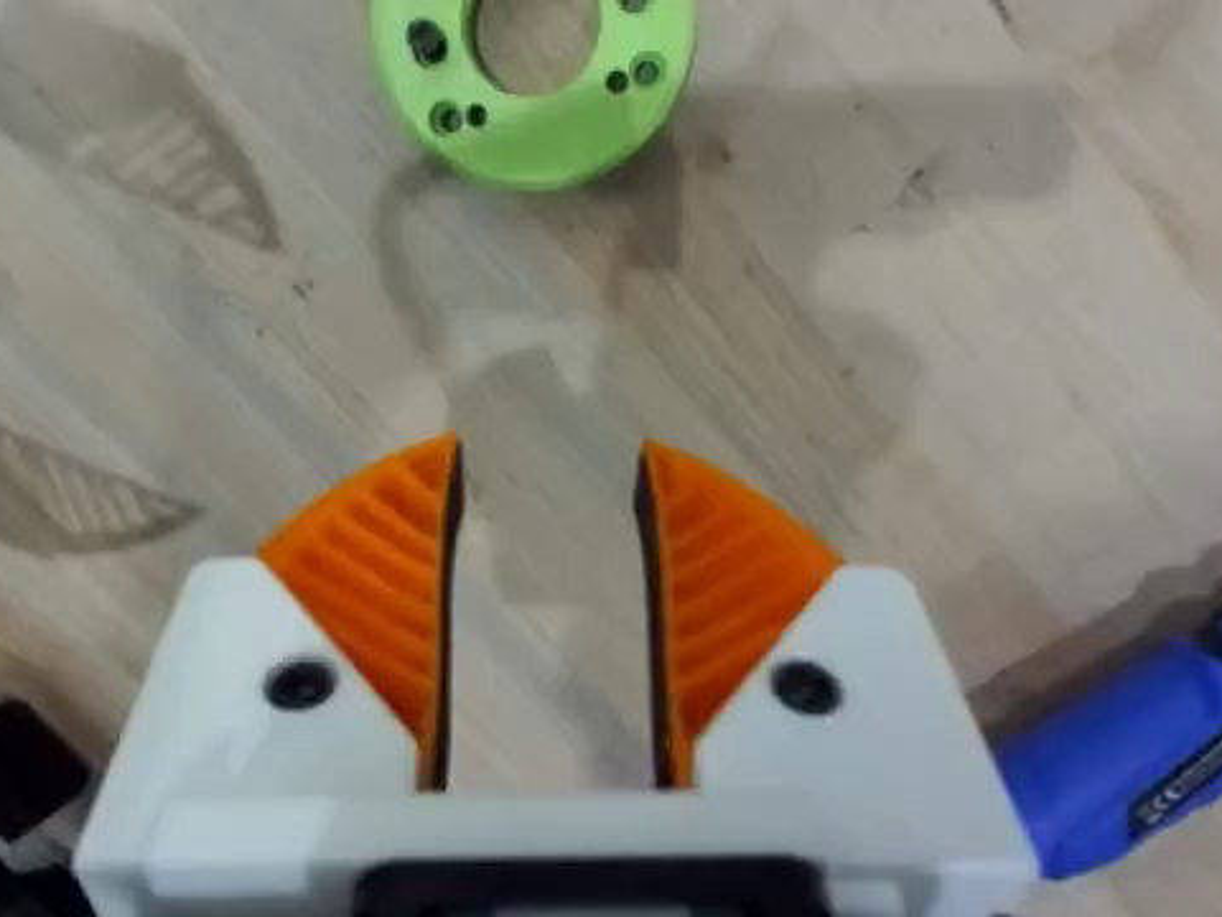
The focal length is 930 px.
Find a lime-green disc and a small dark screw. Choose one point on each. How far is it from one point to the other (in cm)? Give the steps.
Lime-green disc: at (525, 141), depth ≈ 25.9 cm
Small dark screw: at (299, 689), depth ≈ 11.7 cm
Offset in the image plane ≈ 11.9 cm
Depth offset = 25.9 - 11.7 = 14.2 cm
Straight-line distance = √(offset in the image plane² + depth offset²) = √(11.9² + 14.2²) = 18.5 cm
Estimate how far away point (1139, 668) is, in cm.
30.0
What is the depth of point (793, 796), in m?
0.10
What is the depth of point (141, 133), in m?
0.28
